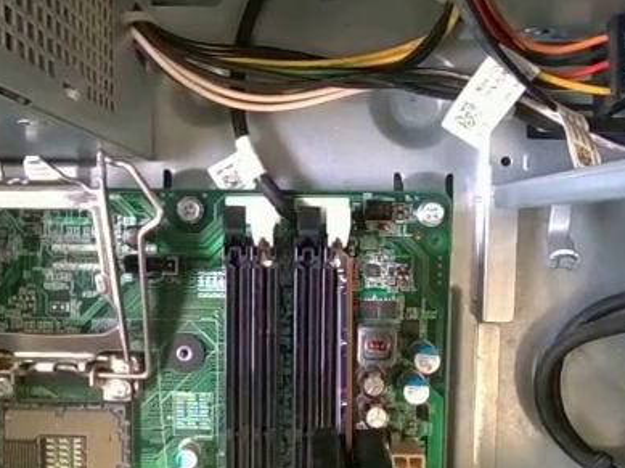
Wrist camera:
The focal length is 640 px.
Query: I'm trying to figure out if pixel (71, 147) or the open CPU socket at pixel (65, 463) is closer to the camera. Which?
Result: Pixel (71, 147).
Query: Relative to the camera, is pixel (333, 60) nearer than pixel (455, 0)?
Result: No.
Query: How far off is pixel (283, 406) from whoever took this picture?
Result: Approximately 18.7 centimeters.
